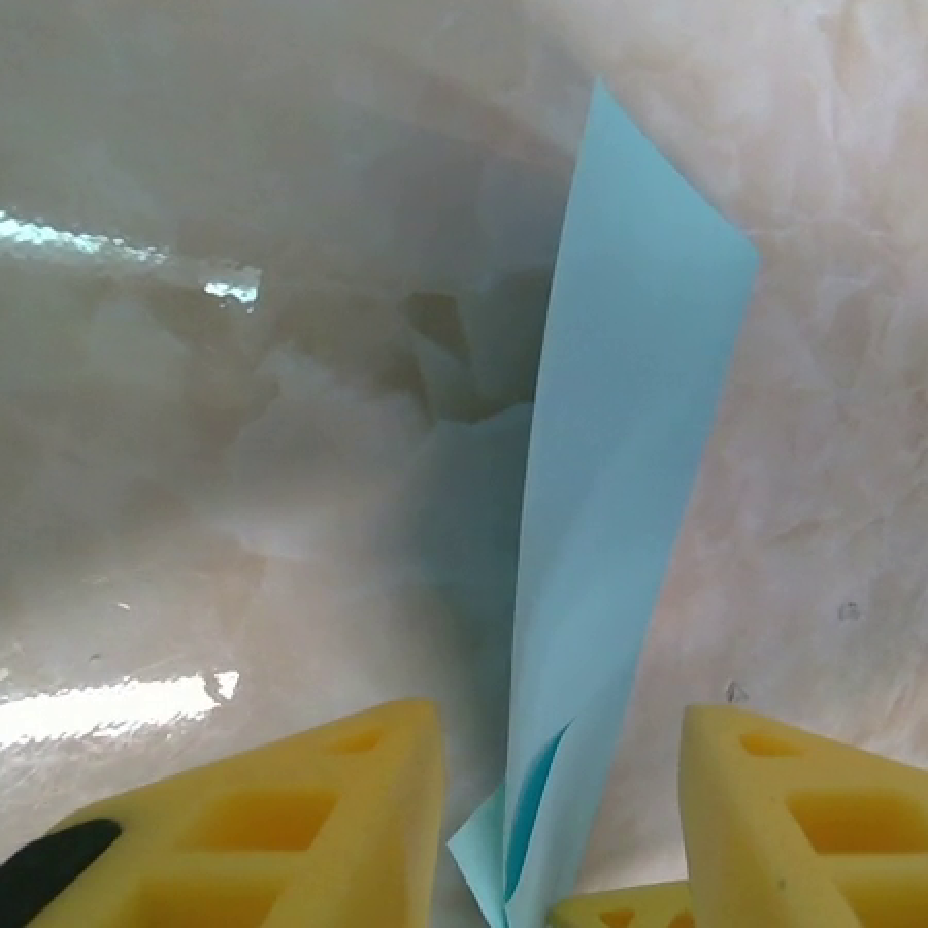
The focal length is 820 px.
Must the jaws be moved left so they line up with the blue paper at <654, 271>?
Nope.

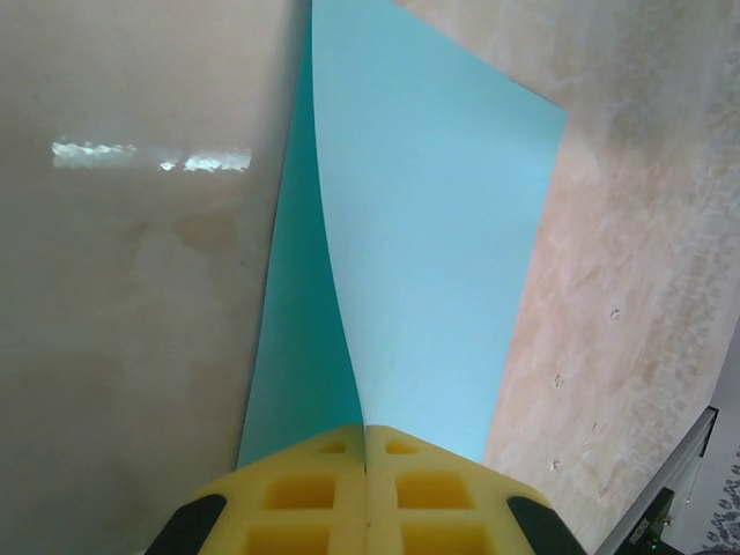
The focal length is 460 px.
Must the jaws be moved left so they line up with the paper at <437, 150>?
Nope.

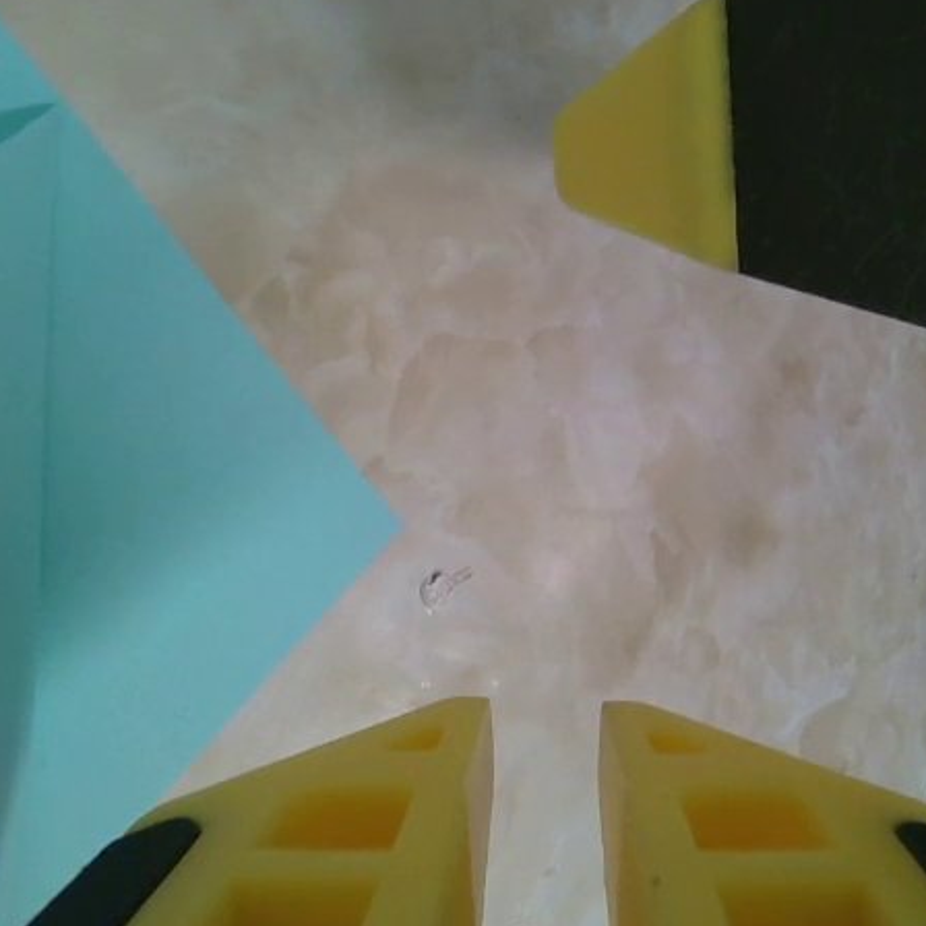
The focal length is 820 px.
Must the jaws be moved left so they line up with the paper at <129, 517>?
Yep.

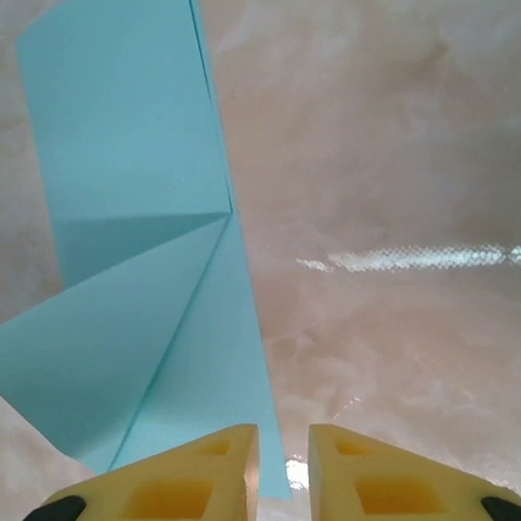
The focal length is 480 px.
Must the jaws be moved left so they line up with the turquoise paper plane at <142, 360>?
Yep.

